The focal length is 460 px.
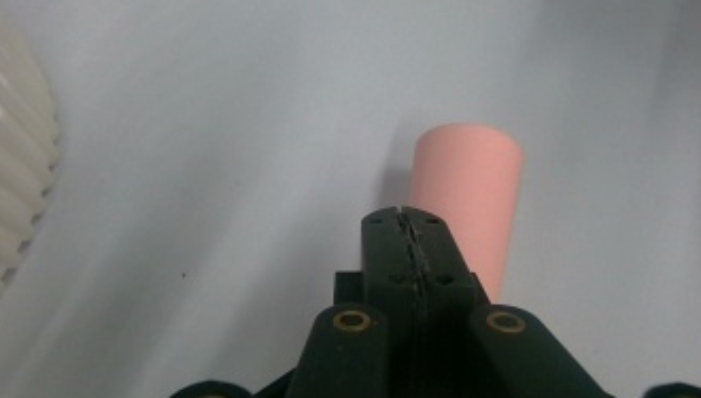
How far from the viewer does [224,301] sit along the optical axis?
0.126m

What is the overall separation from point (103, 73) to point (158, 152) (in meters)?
0.034

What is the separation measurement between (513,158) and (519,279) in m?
0.045

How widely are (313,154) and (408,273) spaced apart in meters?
0.075

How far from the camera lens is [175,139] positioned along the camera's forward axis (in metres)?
0.143

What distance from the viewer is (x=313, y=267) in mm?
132

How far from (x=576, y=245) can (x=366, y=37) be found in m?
0.100

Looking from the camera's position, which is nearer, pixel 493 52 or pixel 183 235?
pixel 183 235

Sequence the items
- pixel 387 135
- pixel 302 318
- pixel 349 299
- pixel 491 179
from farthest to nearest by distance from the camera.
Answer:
1. pixel 387 135
2. pixel 302 318
3. pixel 491 179
4. pixel 349 299

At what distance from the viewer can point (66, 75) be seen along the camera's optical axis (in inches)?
5.78

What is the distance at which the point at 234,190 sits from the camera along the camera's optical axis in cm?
13.9

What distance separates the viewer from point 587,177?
0.507ft

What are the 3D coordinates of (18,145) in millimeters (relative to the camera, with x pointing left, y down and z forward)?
(79, -12, 110)

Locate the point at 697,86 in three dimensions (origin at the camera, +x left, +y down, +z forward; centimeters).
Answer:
(-13.4, -4.3, 17.5)

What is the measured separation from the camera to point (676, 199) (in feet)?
0.511

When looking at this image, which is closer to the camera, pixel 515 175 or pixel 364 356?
pixel 364 356

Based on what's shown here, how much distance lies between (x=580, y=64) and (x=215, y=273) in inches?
5.88

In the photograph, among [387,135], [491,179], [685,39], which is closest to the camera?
[491,179]

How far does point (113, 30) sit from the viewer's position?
0.155 metres

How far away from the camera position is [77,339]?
0.389 feet

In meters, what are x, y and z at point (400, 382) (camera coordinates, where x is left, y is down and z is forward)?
(-0.008, 0.031, 0.077)

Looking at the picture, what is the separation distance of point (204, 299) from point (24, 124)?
0.062 m

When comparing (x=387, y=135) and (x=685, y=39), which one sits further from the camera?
(x=685, y=39)
